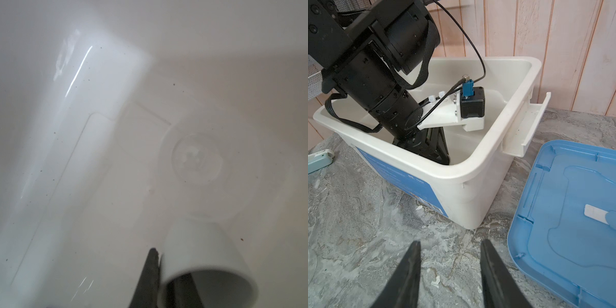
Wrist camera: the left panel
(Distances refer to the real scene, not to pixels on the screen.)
Prompt: Now find how far the spot at <253, 215> is from the spot at <128, 131>. Round it. Write numbers in words.
Response: Five inches

Prompt: Now find how far the spot at <64, 211> is from the spot at <177, 218>. Round it. Write numbers in words.
Response: Four inches

Prompt: Now find how far the spot at <5, 158> is from the spot at <245, 167>. Round it. Write numbers in words.
Response: Eight inches

Prompt: Find the depth of the spot at <253, 215>. Round it. Write numbers in words.
Response: Five inches

